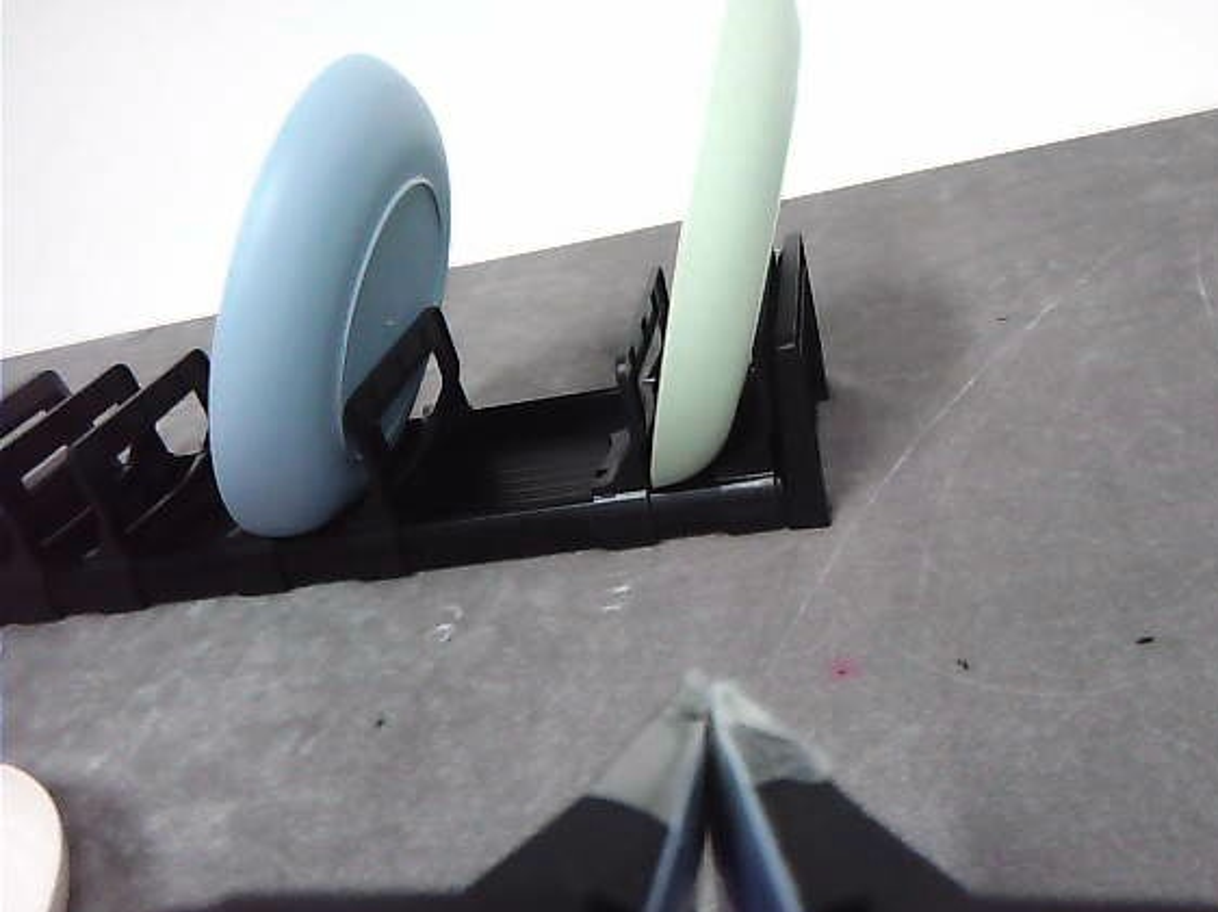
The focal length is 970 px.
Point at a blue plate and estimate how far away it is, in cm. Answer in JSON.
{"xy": [339, 261], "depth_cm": 33.3}
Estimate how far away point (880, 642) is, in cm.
31.5
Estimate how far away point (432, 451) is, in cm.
46.2
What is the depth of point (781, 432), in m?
0.380
